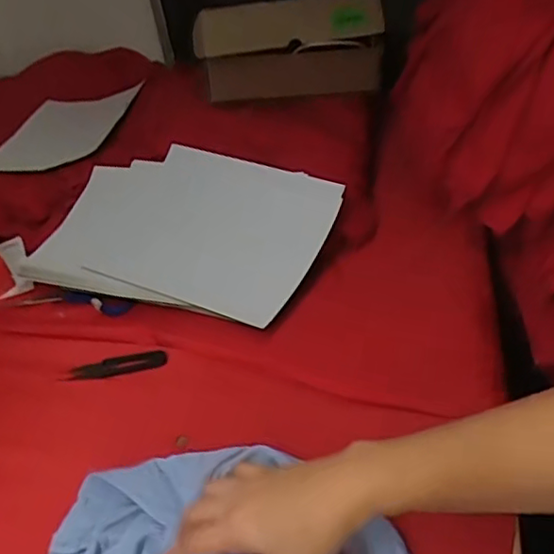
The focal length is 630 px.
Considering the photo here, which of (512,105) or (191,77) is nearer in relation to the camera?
(512,105)

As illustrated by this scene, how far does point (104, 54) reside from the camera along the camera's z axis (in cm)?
124.5

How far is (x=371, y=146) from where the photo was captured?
35.40 inches

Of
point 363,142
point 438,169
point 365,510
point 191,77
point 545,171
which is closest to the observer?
point 365,510

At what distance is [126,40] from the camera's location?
122.2 cm

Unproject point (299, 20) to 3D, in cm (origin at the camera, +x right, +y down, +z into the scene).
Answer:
(3.3, -37.6, 90.7)

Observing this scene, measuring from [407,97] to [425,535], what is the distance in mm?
519

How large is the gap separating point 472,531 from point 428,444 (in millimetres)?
121

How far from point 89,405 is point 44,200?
369mm

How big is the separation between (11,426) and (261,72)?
63.6cm

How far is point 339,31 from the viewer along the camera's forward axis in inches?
36.00

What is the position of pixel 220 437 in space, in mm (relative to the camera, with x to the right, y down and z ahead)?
(-50, 142, 556)

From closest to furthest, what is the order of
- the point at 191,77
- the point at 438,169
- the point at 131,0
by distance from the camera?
the point at 438,169 → the point at 191,77 → the point at 131,0

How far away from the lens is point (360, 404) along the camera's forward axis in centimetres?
57.8

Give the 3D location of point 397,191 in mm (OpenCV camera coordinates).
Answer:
(153, -109, 792)

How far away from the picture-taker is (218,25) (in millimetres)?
945

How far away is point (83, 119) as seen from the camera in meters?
1.131

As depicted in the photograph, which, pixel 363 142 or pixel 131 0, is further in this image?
pixel 131 0

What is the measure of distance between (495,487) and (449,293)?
35.3cm

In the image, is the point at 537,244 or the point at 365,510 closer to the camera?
the point at 365,510

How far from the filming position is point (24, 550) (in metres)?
0.502

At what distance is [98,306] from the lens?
2.397 feet

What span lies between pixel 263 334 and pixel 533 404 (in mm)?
296
